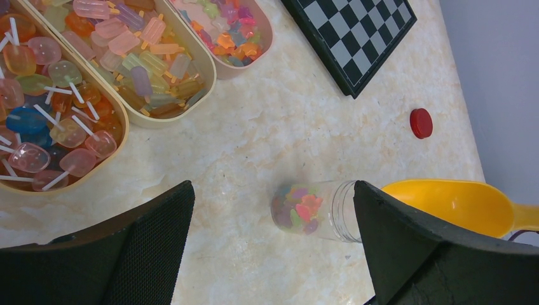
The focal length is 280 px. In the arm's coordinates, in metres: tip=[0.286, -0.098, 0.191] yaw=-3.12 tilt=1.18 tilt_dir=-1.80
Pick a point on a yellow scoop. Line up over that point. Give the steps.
Yellow scoop: pixel (468, 203)
Where the gripper would land: (187, 202)
Gap right in the picture ≈ 0.206 m
Gap up in the picture ≈ -0.002 m
Picture right, in the arm's axes = (cos(yaw), sin(yaw)) = (cos(-3.12), sin(-3.12)) = (-1.000, -0.022)
Picture up, in the arm's axes = (-sin(yaw), cos(yaw)) = (0.022, -1.000)
Move = gap right * picture right + gap up * picture up = 0.206 * (-1.000, -0.022) + (-0.002) * (0.022, -1.000) = (-0.206, -0.003) m
Goal = tip + move = (0.286, -0.098) + (-0.206, -0.003) = (0.080, -0.101) m
Length of the move = sqrt((-0.206)^2 + (-0.003)^2) = 0.206 m
Lined up to begin with (within 0.02 m)? 0.206 >= 0.02, so no
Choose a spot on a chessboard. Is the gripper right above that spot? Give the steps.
Chessboard: pixel (354, 30)
Where the gripper would land: (187, 202)
Gap right in the picture ≈ 0.248 m
Gap up in the picture ≈ 0.297 m
Picture right, in the arm's axes = (cos(yaw), sin(yaw)) = (cos(-3.12), sin(-3.12)) = (-1.000, -0.022)
Picture up, in the arm's axes = (-sin(yaw), cos(yaw)) = (0.022, -1.000)
Move = gap right * picture right + gap up * picture up = 0.248 * (-1.000, -0.022) + 0.297 * (0.022, -1.000) = (-0.241, -0.302) m
Goal = tip + move = (0.286, -0.098) + (-0.241, -0.302) = (0.045, -0.400) m
Length of the move = sqrt((-0.241)^2 + (-0.302)^2) = 0.386 m
Lined up (within 0.02 m)? 0.386 >= 0.02, so no
